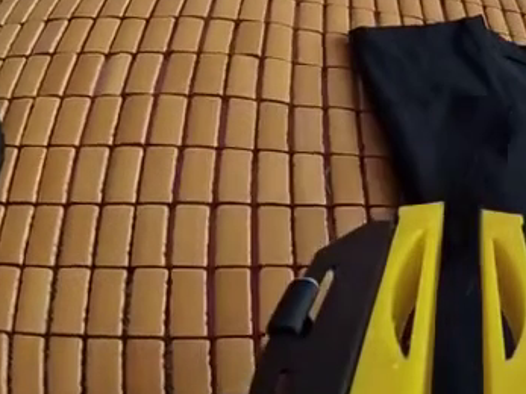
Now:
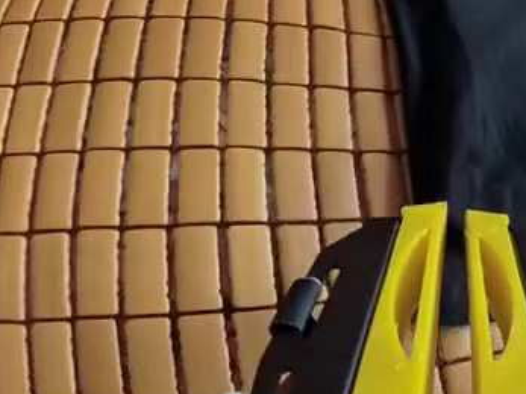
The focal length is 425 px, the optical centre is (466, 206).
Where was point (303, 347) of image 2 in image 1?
on the gripper
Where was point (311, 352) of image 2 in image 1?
on the gripper
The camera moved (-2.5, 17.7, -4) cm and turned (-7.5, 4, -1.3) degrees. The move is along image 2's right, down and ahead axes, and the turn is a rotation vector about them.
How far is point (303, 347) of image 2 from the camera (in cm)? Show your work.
In image 1: it moves with the camera, so can't triangulate
Depth by eye ≈ 7.7 cm
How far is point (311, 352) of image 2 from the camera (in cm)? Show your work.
In image 1: it moves with the camera, so can't triangulate
Depth by eye ≈ 7.6 cm
